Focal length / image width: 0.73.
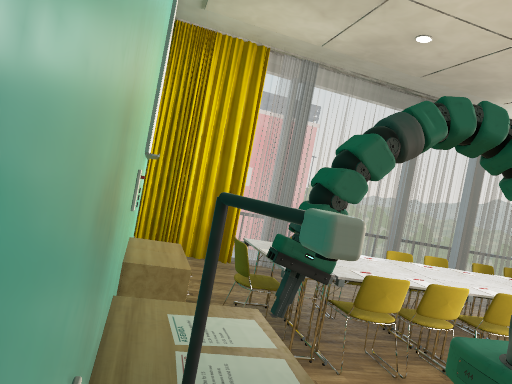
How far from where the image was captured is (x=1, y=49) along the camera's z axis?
0.09 meters

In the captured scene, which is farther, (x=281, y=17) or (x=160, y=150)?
(x=160, y=150)

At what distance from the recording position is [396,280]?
2.96m

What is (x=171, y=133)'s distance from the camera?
5735 millimetres

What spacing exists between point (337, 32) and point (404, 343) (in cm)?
395.1

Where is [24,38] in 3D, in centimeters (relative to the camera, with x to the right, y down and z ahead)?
(-6.6, -4.4, 10.7)

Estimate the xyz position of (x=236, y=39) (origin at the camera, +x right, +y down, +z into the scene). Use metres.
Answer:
(-0.307, -2.399, 5.903)

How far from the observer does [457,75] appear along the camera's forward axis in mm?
5760

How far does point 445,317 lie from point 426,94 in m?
5.00

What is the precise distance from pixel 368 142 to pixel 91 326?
53.8cm

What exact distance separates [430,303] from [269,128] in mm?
25561

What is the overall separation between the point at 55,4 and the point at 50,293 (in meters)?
0.15

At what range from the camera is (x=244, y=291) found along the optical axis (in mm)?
4771

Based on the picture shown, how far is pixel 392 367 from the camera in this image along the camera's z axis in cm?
329.2

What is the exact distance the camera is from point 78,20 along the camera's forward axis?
16.2 centimetres

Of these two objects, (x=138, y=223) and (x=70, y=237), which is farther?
(x=138, y=223)

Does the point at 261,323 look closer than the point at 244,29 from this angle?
Yes

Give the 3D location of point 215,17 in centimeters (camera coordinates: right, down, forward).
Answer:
(-58.3, -251.1, 540.0)

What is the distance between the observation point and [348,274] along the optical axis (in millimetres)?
3177

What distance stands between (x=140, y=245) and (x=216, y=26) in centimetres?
455.0

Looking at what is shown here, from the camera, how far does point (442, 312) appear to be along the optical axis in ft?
10.30

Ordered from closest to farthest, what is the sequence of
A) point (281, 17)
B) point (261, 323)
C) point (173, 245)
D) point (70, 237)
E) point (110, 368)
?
point (70, 237) < point (110, 368) < point (261, 323) < point (173, 245) < point (281, 17)

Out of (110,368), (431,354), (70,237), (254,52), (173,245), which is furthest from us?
(254,52)
